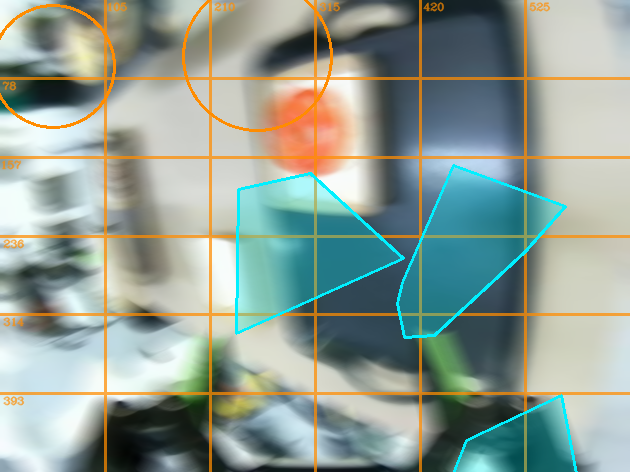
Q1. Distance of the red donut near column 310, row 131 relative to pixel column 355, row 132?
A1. 0.047 m

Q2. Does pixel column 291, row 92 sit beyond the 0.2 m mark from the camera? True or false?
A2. true

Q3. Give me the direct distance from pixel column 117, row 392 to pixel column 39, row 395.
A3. 3.815 m

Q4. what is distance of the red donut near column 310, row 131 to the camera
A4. 0.331 m

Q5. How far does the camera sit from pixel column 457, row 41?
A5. 0.247 m

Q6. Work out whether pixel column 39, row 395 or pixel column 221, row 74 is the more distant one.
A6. pixel column 39, row 395

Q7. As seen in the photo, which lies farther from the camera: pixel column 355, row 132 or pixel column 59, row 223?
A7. pixel column 59, row 223

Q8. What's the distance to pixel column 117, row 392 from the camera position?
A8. 0.817 m

